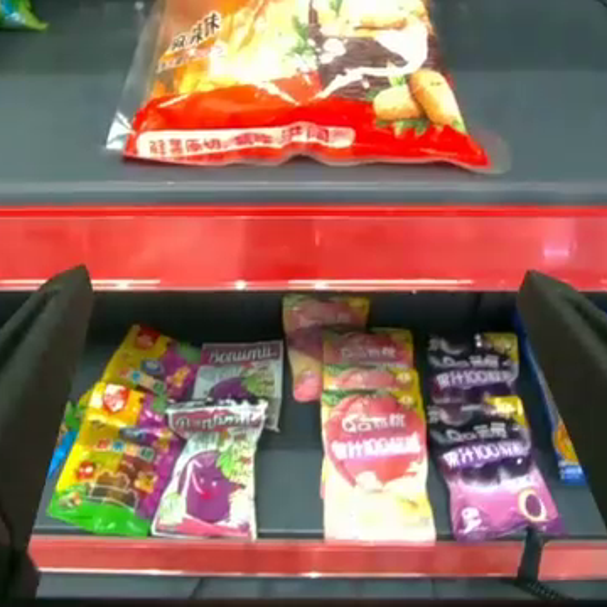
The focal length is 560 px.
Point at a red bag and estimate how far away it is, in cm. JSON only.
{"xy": [302, 76], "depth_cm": 25.7}
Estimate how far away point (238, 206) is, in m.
0.254
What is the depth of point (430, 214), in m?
0.252
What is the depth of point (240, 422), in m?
0.605
